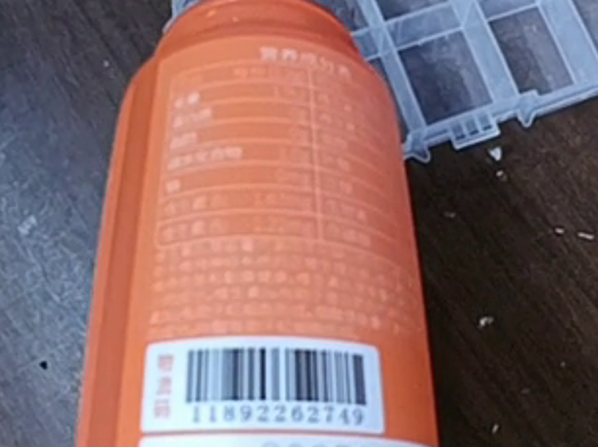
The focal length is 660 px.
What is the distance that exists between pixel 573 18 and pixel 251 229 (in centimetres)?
12.0

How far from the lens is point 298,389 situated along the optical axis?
0.072 meters

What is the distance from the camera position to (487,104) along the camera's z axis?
6.25 inches

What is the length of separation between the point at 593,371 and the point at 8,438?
0.527 feet

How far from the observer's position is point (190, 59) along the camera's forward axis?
0.326 feet

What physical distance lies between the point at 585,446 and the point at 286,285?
123 millimetres

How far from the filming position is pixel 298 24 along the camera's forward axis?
107mm

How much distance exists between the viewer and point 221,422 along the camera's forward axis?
2.74 inches

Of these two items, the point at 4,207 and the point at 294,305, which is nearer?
the point at 294,305

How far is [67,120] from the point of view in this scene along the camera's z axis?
184mm

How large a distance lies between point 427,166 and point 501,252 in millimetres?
30

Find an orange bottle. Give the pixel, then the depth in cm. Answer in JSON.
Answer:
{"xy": [264, 313], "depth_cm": 7.6}

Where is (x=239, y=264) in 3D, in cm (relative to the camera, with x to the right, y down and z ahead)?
(-0.7, 0.5, 7.9)

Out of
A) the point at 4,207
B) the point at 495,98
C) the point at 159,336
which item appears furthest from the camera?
the point at 4,207

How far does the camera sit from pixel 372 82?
0.348 ft

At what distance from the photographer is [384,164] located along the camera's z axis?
97mm

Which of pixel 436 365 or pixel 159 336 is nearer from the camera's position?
pixel 159 336

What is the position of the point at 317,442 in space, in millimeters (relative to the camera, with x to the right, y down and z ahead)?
(2, 24, 70)
